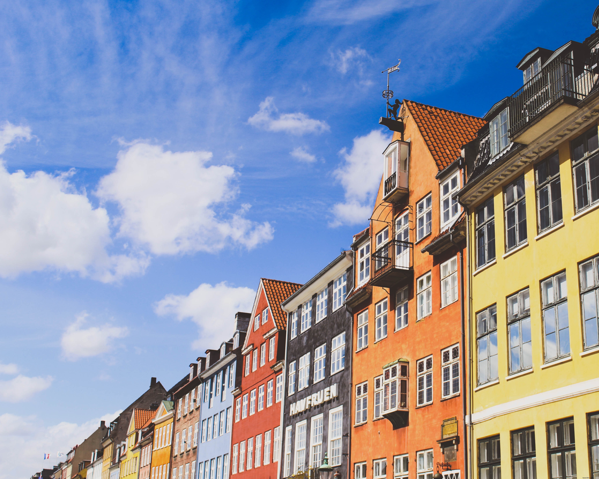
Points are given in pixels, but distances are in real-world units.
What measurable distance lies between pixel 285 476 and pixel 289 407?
138 inches

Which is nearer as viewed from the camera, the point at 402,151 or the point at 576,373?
the point at 576,373

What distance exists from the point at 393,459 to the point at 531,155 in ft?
39.5

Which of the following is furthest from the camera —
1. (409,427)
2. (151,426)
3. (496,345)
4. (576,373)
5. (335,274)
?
(151,426)

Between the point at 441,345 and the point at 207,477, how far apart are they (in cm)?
3268

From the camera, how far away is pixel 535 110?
20078mm

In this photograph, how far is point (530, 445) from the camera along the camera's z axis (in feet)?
61.3

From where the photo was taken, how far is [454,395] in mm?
22984

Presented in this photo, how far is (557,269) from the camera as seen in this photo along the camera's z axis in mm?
18516

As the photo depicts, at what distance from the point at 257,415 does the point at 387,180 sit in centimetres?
1967

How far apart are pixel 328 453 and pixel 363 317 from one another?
6.26m

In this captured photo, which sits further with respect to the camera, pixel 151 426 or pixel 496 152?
pixel 151 426

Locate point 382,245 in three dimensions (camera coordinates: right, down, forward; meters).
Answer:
(3.42, 0.23, 30.55)

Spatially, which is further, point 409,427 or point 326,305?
point 326,305

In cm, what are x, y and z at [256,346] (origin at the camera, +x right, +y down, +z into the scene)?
(-274, 675, 4691)

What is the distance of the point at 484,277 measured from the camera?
22.1 metres

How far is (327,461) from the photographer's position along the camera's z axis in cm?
2914

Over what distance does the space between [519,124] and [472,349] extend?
671cm

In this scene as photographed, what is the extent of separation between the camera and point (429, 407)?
2445 centimetres

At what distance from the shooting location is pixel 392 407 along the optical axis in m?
26.2

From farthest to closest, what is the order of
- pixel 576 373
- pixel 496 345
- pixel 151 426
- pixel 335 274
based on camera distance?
pixel 151 426 > pixel 335 274 > pixel 496 345 > pixel 576 373

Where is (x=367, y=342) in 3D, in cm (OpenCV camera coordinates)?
(281, 427, 3056)

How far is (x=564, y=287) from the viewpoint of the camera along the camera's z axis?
59.9ft
